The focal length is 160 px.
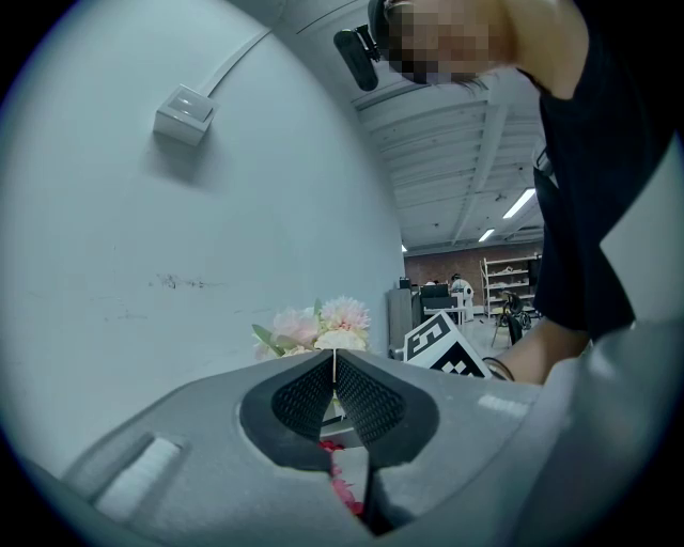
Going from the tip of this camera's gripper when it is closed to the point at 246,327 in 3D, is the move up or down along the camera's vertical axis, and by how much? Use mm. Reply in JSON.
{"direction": "down", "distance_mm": 40}

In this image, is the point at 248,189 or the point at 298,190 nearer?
the point at 248,189

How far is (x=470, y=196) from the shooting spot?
7.040ft

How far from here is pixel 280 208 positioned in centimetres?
34.2

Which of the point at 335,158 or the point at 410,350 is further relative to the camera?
the point at 335,158

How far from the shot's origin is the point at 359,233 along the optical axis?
730 millimetres

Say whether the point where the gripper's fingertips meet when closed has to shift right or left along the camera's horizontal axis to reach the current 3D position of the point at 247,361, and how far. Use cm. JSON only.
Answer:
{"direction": "left", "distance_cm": 17.0}

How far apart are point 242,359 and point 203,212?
0.817ft

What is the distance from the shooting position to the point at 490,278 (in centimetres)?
396.4

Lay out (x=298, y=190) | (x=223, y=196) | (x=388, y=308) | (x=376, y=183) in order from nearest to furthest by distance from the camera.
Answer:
(x=223, y=196) < (x=298, y=190) < (x=388, y=308) < (x=376, y=183)

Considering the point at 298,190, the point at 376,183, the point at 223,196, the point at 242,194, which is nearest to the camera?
the point at 223,196

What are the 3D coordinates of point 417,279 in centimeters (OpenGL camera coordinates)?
(223.9, -17.4, -443.5)

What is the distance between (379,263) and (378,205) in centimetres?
46.5

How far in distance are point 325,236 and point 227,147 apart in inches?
13.41

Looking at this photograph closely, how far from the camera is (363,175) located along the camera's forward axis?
35.61 inches

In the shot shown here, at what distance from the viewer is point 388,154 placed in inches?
62.20

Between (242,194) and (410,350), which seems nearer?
(410,350)

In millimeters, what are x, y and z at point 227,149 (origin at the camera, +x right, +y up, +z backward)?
(-214, 236, -221)

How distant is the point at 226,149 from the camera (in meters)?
0.219

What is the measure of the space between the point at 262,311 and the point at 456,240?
5.280 m

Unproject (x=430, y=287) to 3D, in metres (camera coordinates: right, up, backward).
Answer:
(1.901, -0.309, -3.156)

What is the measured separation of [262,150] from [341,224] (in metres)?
0.360

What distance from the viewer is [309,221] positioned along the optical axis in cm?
42.9

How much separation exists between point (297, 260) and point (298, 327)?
0.864 feet

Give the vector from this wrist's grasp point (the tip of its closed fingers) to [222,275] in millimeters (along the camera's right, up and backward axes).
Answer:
(-195, 51, -114)

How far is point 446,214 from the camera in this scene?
3.024 meters

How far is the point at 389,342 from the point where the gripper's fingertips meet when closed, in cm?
94.4
